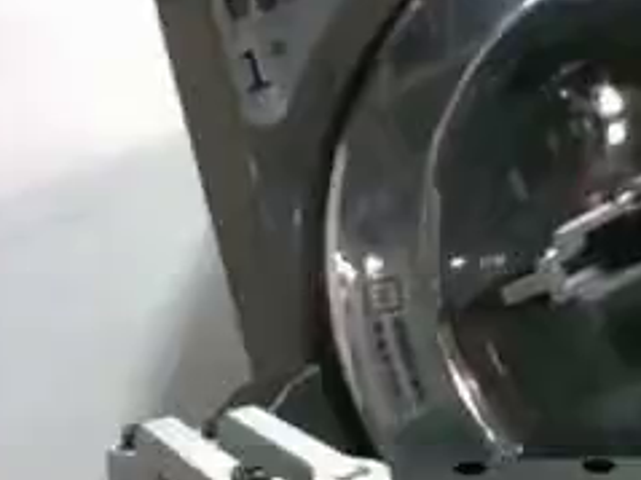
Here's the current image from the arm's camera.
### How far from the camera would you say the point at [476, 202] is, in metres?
It's 0.655 metres away.

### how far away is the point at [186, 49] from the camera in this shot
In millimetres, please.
681 millimetres.

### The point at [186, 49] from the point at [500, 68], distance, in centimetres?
About 23.5 centimetres apart.

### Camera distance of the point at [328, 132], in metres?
About 0.643 metres from the camera.

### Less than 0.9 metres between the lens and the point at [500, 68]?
Yes

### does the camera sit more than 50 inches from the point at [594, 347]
No

